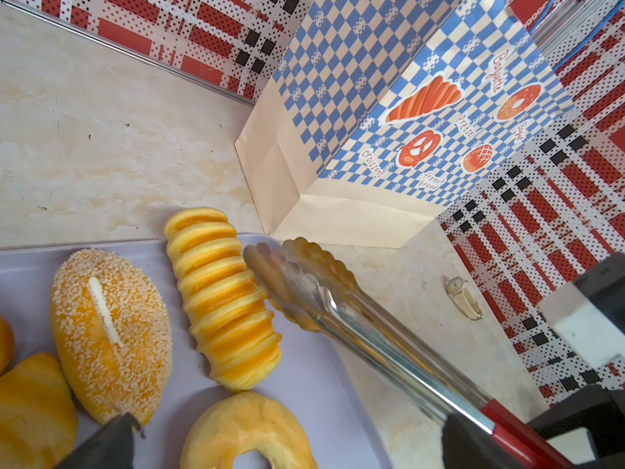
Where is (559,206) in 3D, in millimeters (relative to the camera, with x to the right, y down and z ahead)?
(461, -47, 648)

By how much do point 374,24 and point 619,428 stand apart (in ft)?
1.004

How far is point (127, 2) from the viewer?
0.426 metres

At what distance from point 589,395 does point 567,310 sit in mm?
78

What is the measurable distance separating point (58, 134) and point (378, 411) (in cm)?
39.7

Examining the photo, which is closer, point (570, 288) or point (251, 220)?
point (570, 288)

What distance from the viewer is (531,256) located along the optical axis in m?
0.672

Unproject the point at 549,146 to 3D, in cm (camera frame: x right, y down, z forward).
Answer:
(45.6, -15.8, 67.3)

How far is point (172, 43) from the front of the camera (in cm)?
48.5

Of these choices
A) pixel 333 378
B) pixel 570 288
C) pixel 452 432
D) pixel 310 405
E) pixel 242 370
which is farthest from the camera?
pixel 333 378

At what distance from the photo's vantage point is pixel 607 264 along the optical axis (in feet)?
0.561

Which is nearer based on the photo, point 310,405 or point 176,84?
point 310,405

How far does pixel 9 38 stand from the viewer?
31.1 centimetres

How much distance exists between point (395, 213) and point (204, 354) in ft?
1.006

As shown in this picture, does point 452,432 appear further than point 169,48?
No

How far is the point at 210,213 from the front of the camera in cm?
27.3

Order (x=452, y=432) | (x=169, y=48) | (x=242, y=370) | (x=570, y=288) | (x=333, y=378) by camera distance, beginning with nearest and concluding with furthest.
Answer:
(x=452, y=432) < (x=570, y=288) < (x=242, y=370) < (x=333, y=378) < (x=169, y=48)

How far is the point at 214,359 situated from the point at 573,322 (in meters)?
0.215

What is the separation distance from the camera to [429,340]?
45.5 cm

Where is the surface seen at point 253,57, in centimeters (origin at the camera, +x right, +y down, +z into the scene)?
(-10.1, -27.6, 54.7)

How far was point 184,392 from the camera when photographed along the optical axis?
0.730 ft

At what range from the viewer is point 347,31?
30.0 cm

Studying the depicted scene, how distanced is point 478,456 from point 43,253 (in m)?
0.264
